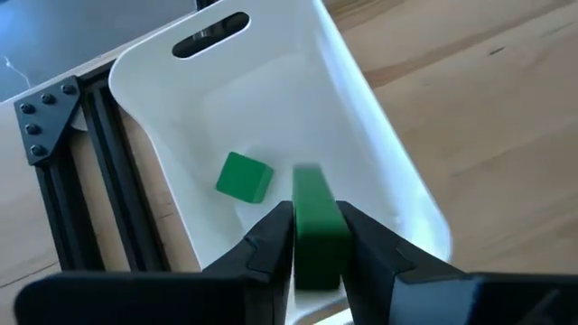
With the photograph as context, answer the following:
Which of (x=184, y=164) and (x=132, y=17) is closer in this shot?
(x=184, y=164)

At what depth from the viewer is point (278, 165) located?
0.241 meters

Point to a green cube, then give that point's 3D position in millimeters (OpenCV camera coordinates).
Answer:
(245,176), at (-33, 8, 215)

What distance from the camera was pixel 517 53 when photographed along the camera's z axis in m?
0.234

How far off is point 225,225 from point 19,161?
0.643 ft

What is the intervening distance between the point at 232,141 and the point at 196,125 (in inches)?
1.32

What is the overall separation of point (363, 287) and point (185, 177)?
170 mm

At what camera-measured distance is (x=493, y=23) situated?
24.0cm

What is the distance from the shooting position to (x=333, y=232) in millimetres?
78

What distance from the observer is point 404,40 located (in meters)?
0.246

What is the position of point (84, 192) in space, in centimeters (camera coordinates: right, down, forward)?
(-18.1, 2.4, 25.5)

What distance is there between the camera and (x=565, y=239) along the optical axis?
0.210 meters

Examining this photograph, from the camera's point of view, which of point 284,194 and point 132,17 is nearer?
point 284,194

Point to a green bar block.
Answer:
[316,212]

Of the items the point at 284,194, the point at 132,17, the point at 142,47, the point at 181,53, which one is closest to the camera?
the point at 142,47

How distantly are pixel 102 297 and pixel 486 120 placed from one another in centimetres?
26.8

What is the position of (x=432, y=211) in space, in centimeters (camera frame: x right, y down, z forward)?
(7.3, 2.4, 15.1)

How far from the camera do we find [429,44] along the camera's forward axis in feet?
0.798

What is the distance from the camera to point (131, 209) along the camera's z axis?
0.241 metres
